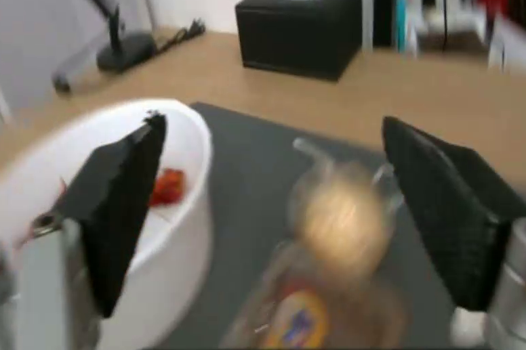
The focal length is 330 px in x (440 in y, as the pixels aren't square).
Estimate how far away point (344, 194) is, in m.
0.292
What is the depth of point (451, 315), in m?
0.263
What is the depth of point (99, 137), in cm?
40.4
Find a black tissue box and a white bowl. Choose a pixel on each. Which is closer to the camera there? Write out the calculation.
Black tissue box: at (301, 37), depth: about 56.0 cm
White bowl: at (168, 269), depth: about 25.9 cm
Depths: 25.9 < 56.0
Closer: white bowl
